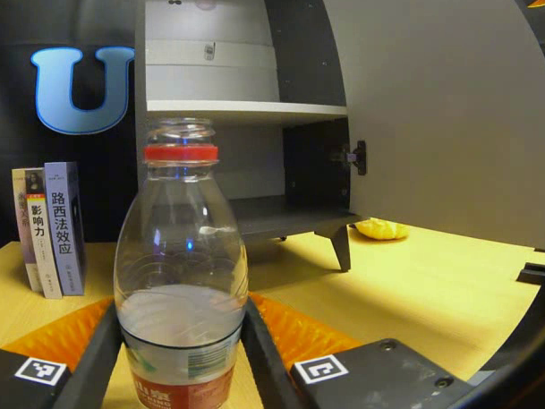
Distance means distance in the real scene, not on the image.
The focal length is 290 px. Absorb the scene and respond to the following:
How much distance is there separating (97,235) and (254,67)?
0.68 m

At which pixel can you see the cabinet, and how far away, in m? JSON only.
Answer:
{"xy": [235, 71], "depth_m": 0.637}

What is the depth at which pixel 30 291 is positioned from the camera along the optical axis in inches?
14.00

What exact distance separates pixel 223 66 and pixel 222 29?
12.8 centimetres

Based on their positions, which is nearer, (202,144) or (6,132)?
(202,144)

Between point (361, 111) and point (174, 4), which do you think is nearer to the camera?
point (361, 111)

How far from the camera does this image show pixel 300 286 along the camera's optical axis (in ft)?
1.69

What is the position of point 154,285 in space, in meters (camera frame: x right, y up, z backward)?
(-0.042, -0.036, -0.098)

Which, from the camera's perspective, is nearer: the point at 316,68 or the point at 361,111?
the point at 361,111

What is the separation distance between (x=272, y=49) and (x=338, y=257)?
0.61 metres

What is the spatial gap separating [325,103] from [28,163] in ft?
2.52

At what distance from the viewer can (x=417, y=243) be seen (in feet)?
2.33

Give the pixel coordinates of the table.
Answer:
[413, 293]

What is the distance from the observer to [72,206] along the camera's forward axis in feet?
1.26

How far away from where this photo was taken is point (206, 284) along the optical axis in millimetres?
103

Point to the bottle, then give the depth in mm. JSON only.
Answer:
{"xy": [181, 285], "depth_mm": 99}

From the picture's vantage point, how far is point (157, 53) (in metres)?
0.54

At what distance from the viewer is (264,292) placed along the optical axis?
19.31 inches

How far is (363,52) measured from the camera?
41.4 centimetres

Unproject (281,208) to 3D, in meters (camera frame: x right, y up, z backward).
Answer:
(0.018, -0.010, -0.565)
